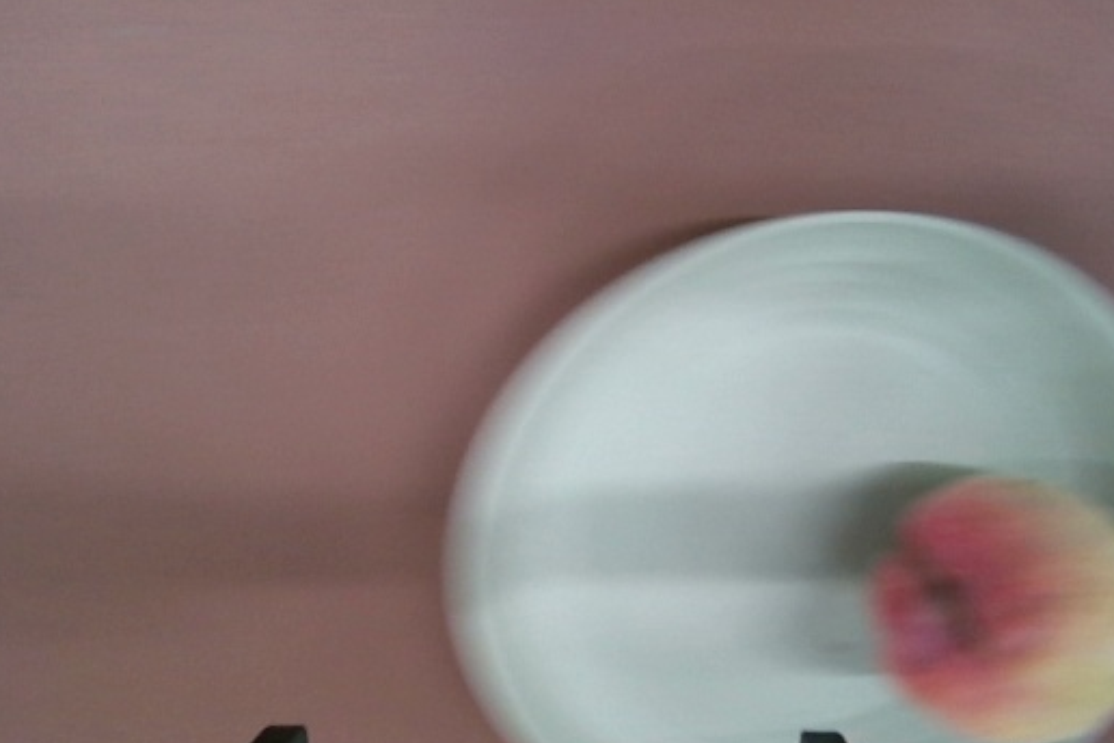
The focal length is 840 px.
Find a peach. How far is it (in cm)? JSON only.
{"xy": [1022, 603], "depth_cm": 22.2}
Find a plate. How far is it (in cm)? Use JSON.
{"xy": [685, 474], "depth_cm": 26.8}
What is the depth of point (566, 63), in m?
0.230
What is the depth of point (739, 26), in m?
0.228
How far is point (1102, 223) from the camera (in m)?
0.248
